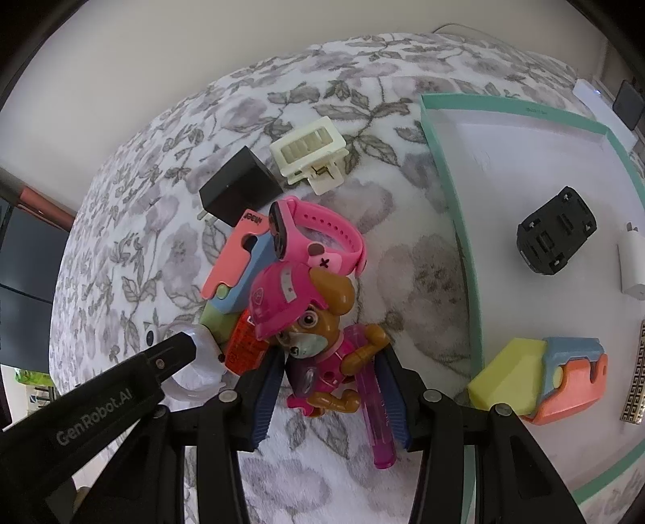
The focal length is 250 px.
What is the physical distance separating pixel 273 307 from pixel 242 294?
2.62 inches

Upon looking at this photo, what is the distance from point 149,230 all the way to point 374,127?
0.866 ft

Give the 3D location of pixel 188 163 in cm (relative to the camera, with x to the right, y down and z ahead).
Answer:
(-16.9, -14.6, 24.1)

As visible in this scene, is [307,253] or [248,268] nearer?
[307,253]

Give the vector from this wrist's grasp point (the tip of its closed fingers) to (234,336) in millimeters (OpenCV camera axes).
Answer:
(-59, -4, 14)

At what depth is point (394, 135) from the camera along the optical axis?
0.17 m

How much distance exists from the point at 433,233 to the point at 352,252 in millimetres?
52

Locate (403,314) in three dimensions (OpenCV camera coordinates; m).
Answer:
(0.043, 0.017, 0.136)

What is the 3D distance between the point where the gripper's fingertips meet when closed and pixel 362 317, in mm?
29

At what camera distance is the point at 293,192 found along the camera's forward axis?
0.18 metres

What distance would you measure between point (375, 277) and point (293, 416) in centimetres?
10.0

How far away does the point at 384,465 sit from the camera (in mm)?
100

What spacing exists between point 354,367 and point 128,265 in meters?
0.29

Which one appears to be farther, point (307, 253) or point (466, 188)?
point (466, 188)

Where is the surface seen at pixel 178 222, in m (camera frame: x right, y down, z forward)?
(-0.153, -0.064, 0.217)

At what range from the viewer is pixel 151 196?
0.24 metres

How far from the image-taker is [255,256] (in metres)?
0.15

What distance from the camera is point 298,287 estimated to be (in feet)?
0.31

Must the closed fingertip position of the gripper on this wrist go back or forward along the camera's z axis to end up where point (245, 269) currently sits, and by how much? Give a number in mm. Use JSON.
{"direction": "forward", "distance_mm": 23}

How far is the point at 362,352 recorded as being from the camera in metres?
0.10

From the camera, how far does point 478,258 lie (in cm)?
12.7

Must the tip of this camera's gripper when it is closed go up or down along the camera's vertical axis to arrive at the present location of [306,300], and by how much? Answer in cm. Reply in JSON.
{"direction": "up", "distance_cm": 3.0}

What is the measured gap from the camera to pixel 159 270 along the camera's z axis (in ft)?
0.69

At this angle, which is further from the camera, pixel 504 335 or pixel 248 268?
pixel 248 268

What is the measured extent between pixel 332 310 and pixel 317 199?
0.10 m
